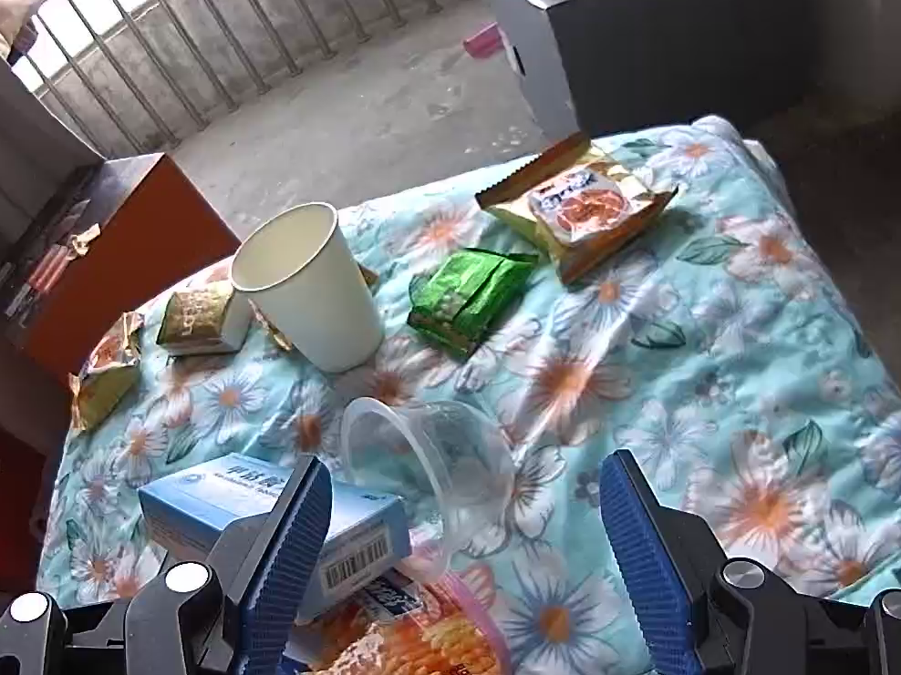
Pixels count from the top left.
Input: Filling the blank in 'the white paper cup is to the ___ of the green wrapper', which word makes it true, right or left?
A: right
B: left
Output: B
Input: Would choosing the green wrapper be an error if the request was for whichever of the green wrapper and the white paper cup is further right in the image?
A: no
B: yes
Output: A
